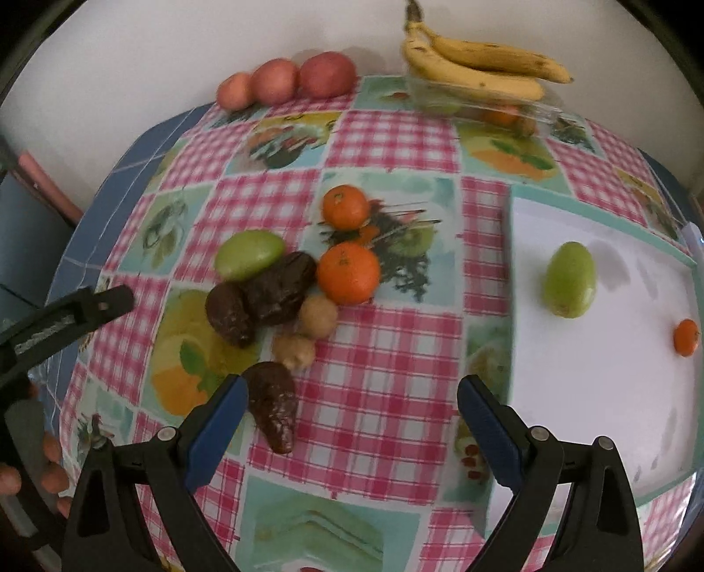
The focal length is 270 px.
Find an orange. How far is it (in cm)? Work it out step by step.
Position in the image: (348, 271)
Opposite edges: (317, 273), (380, 273)
Size in pixels = 380 − 317 = 63 px
Physical size ≈ 3.8 cm
Depth = focal length × physical size / size in pixels = 270 × 3.8 / 63 = 16.3 cm
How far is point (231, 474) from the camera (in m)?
0.144
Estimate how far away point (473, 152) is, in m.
0.209
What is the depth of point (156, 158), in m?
0.327
